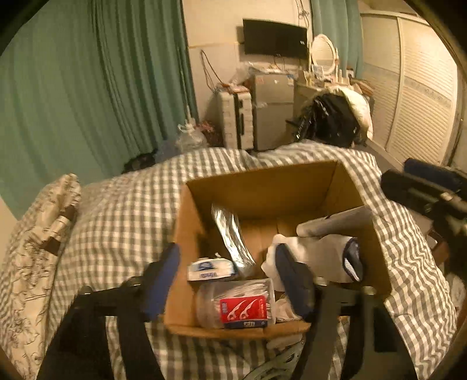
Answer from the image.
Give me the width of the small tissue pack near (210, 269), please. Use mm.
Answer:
24
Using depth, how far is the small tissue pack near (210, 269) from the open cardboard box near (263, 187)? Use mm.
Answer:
129
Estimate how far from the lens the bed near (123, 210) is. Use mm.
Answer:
280
